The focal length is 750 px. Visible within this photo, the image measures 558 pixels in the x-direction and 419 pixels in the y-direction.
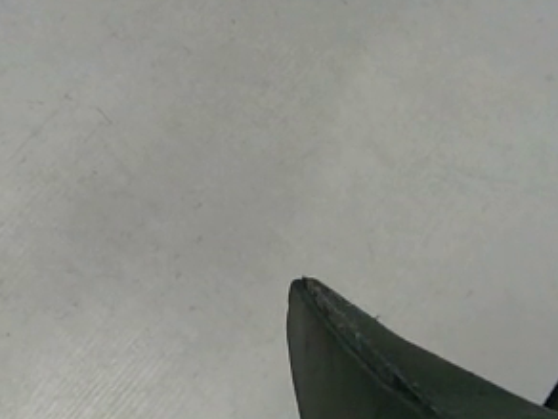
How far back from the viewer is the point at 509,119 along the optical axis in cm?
47.4

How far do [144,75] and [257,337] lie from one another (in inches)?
6.87

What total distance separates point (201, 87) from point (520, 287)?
0.214 meters

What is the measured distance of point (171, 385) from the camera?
397 mm

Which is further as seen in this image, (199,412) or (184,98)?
(184,98)

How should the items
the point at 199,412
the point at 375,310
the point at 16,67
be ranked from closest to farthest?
the point at 199,412 → the point at 375,310 → the point at 16,67

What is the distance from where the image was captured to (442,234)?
444 millimetres

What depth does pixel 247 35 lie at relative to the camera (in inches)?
18.76

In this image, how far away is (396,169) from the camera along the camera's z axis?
0.455 metres

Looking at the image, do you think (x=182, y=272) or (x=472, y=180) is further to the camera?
(x=472, y=180)

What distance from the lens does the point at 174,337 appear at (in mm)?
406

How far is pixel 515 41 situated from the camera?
49.4 cm

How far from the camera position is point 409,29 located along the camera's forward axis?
0.489 meters

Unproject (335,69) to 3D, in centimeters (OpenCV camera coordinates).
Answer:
(3.3, -8.6, 47.4)

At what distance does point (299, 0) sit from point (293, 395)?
0.247 m

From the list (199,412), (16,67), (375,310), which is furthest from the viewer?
(16,67)

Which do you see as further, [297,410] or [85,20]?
[85,20]

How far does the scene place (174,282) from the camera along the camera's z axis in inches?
16.40

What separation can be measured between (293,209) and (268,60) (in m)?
0.099

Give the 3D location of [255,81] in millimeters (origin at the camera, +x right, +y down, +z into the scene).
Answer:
(-16, -79, 465)

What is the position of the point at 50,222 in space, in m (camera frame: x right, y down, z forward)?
(-0.132, 0.008, 0.420)

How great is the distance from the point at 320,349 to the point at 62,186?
333 millimetres

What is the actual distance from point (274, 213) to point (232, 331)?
0.073m
